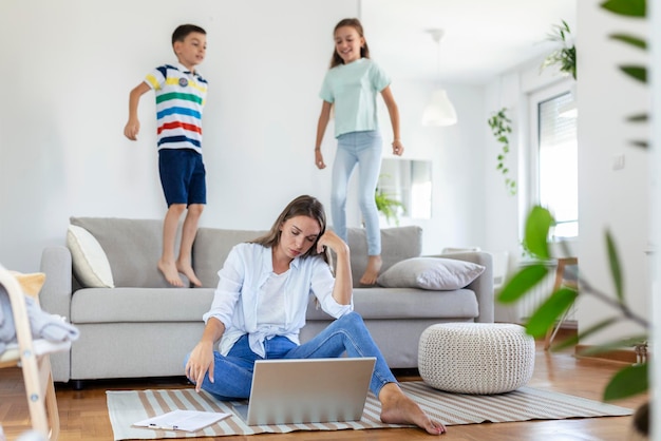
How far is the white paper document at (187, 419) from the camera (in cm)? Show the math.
Edge pixels: (131, 426), (231, 414)
Actual size across the line of sight ≈ 30.4 cm
Apparent size = √((231 - 131)² + (426 - 414)²) = 101 px
Focal length ≈ 770 px
Distance from the camera = focal length × actual size / apparent size = 770 × 30.4 / 101 = 231.8 cm
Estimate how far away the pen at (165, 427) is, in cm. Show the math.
Edge pixels: (149, 425), (178, 428)
Actual size across the line of sight ≈ 8.4 cm
Apparent size = √((178 - 149)² + (428 - 425)²) = 29 px
Distance from the camera = focal length × actual size / apparent size = 770 × 8.4 / 29 = 223.0 cm
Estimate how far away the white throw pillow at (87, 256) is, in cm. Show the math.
Edge pixels: (79, 226), (94, 287)
Actual size across the line of sight ≈ 27.2 cm
Apparent size = √((94 - 79)² + (287 - 226)²) = 63 px
Distance from the camera = focal length × actual size / apparent size = 770 × 27.2 / 63 = 332.4 cm
